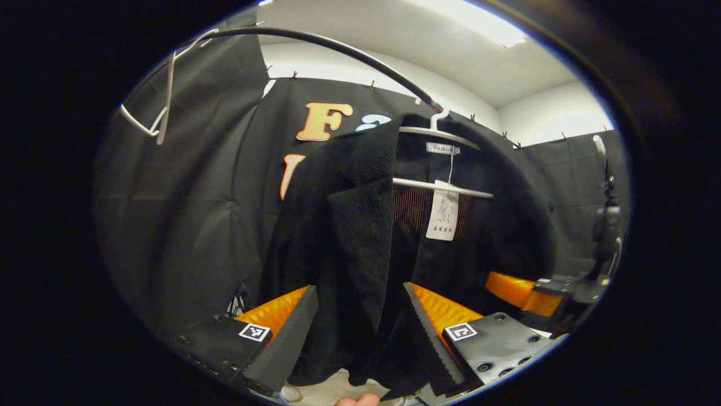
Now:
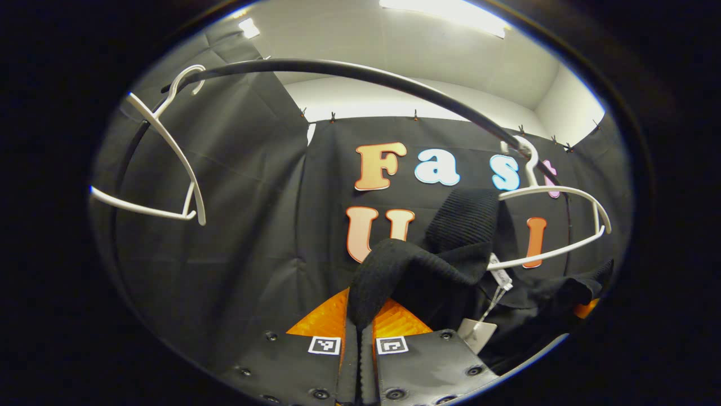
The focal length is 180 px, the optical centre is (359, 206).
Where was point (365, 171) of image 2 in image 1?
[310, 123]
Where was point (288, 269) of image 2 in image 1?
[222, 211]
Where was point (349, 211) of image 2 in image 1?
[287, 157]
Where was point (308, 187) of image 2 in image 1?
[253, 135]
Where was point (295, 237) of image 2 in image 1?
[232, 182]
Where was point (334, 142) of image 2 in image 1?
[288, 97]
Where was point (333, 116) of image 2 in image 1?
[295, 75]
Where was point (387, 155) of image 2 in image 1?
[334, 113]
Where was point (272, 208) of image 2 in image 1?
[216, 151]
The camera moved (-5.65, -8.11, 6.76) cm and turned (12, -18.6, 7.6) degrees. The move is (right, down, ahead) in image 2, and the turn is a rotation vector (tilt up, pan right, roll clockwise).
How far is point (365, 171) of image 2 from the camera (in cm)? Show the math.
Match in image 1: (310, 123)
Lens distortion: too large to triangulate
Estimated depth ≈ 98.2 cm
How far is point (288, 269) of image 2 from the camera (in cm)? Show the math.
Match in image 1: (222, 211)
Lens distortion: too large to triangulate
Estimated depth ≈ 83.5 cm
